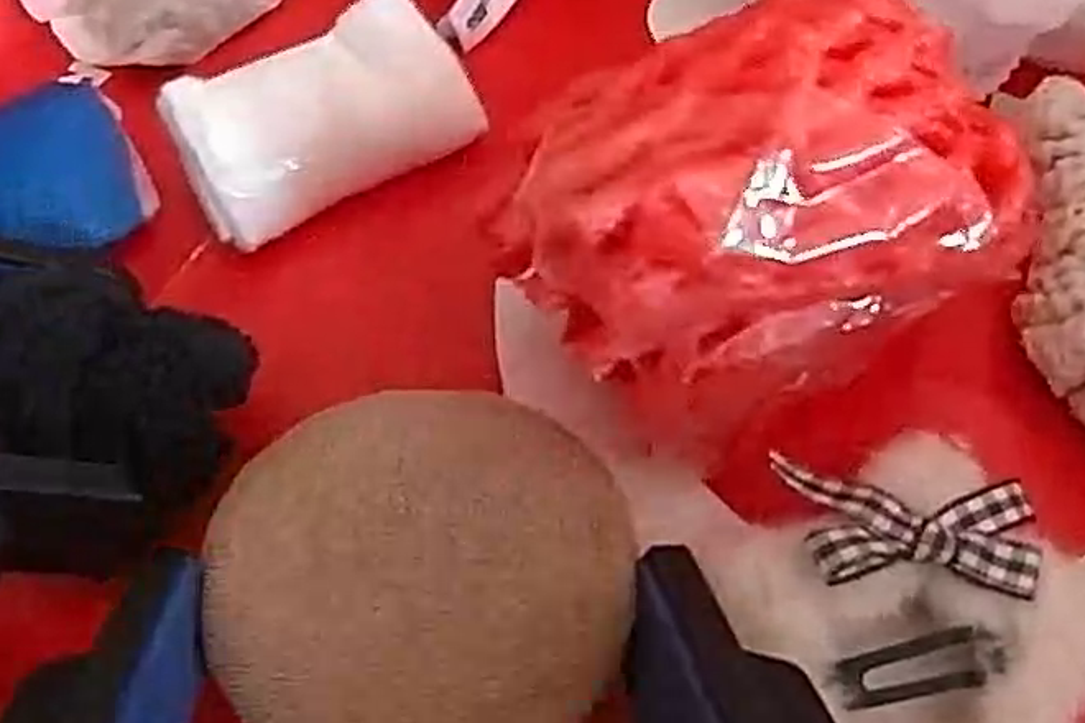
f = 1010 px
Query: Seen by the camera, which item is not farther right, the black pompom at [74, 365] or the white roll at [303, 128]? Answer in JSON.
Result: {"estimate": "the black pompom"}
Query: With the camera held level facing north, which way from centre lies the white roll at [303, 128], east or west? Answer in JSON.
Result: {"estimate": "west"}
Query: Nudging the black pompom at [74, 365] so it sits nearer the image's vertical centre line means moving it which way, left or right? Answer in JSON.
Result: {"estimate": "right"}
